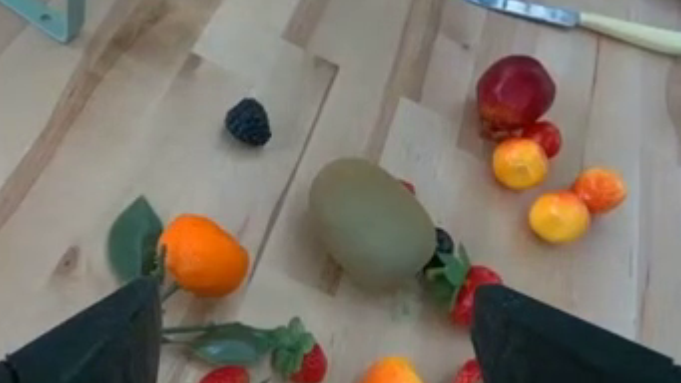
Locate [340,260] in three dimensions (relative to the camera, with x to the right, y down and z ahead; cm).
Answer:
(-0.1, 3.5, 32.7)

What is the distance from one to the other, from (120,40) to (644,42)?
41.7cm

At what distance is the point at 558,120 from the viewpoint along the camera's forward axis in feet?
1.550

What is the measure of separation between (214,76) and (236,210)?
91 mm

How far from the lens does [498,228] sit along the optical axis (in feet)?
1.317

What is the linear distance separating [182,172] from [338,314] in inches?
4.36

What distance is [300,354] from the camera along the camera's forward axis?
0.981 ft

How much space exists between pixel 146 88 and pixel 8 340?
158mm

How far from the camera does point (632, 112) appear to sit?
0.507m

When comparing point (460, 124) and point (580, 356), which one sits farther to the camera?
point (460, 124)

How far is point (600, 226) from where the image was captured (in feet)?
1.422

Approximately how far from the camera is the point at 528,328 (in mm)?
92

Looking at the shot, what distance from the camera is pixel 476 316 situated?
112 millimetres

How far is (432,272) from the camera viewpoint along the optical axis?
0.346 meters

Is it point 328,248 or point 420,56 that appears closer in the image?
point 328,248

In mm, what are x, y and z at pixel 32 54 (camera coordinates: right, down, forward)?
(-171, -76, 342)

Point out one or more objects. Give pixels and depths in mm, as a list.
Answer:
- blackberry (246, 124): 353 mm
- leaf (134, 240): 306 mm
- red apple (518, 90): 419 mm
- larger kiwi (372, 220): 323 mm

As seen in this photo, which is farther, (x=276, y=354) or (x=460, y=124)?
(x=460, y=124)
